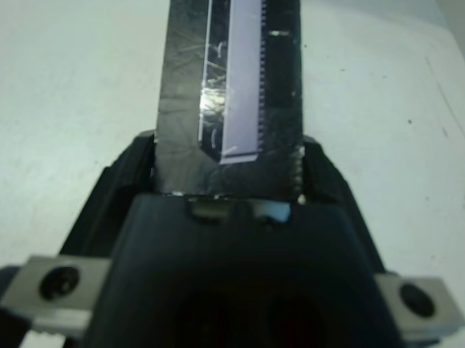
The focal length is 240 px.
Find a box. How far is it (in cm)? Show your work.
Position in the image: (229, 135)
Endpoints: (162, 78), (300, 82)
Size in pixels = sqrt((300 - 162)**2 + (82 - 78)**2) = 138 px
Actual size ~ 5.7 cm
Distance = focal length * actual size / size in pixels = 240 * 5.7 / 138 = 9.9 cm
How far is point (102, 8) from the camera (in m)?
0.13
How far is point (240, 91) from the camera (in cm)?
9.6
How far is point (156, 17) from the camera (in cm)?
14.2
